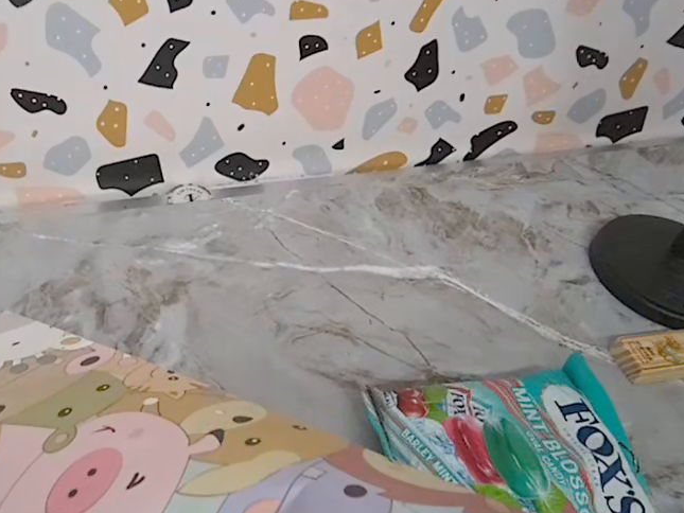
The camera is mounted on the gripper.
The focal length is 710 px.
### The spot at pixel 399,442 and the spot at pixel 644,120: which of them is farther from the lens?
The spot at pixel 644,120

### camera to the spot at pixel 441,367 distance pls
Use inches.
~20.1 inches

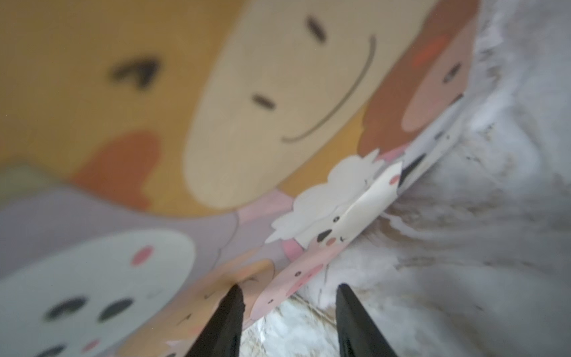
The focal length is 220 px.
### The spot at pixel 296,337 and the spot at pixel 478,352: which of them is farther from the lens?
The spot at pixel 296,337

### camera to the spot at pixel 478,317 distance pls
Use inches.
~3.7 inches

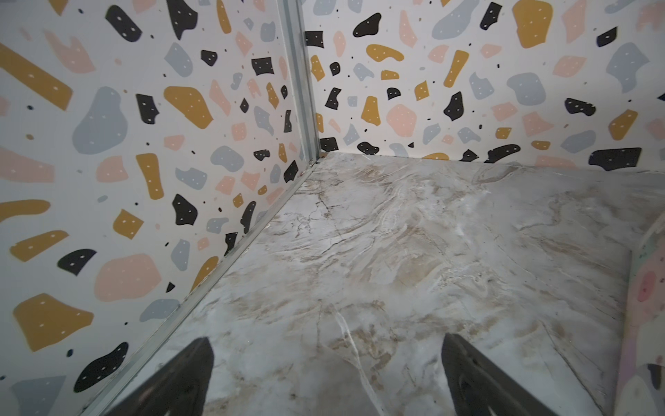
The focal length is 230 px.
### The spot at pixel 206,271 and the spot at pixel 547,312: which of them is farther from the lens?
The spot at pixel 206,271

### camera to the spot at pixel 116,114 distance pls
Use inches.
~9.2 inches

